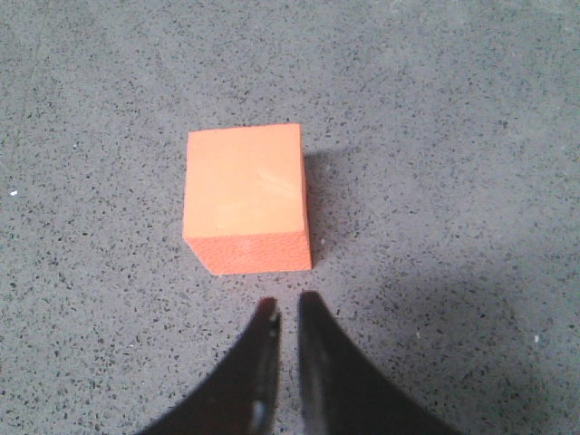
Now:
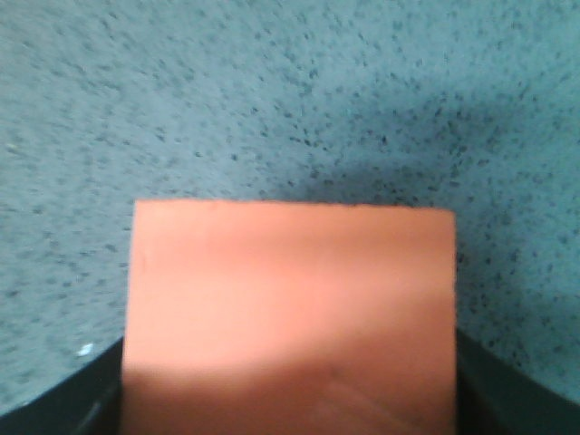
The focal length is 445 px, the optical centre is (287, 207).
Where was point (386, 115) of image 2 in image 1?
[288, 107]
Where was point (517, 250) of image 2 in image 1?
[367, 164]
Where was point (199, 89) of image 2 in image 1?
[182, 106]
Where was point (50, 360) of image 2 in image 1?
[95, 254]
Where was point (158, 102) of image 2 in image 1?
[158, 116]
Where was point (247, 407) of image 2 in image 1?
moved
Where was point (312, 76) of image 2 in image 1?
[245, 93]
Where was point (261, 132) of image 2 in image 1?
[217, 123]
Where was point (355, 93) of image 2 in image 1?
[270, 99]
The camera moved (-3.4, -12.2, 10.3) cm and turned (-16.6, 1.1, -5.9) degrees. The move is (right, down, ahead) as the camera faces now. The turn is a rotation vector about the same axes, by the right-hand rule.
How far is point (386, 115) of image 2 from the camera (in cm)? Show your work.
In image 1: (288, 107)
Lens distortion: small
Corrected for the turn = (288, 107) rotated by (16.6, -1.1, 5.9) degrees = (298, -42)
Shift in y = -42 - 115 = -157 px
Pixels from centre = -42 - 207 = -249 px
Depth = (focal length * move down - pixels from centre * move ahead) / shift = (445 * (-12.2) - (-249) * 10.3) / (-157) = (-5429 - (-2564.7)) / (-157) = -2864.3 / (-157) = 18.2 cm
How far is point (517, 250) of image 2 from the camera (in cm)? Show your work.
In image 1: (367, 164)
Lens distortion: small
Corrected for the turn = (367, 164) rotated by (16.6, -1.1, 5.9) degrees = (375, 36)
Shift in y = 36 - 250 = -214 px
Pixels from centre = 36 - 207 = -171 px
Depth = (focal length * move down - pixels from centre * move ahead) / shift = (445 * (-12.2) - (-171) * 10.3) / (-214) = (-5429 - (-1761.3)) / (-214) = -3667.7 / (-214) = 17.1 cm
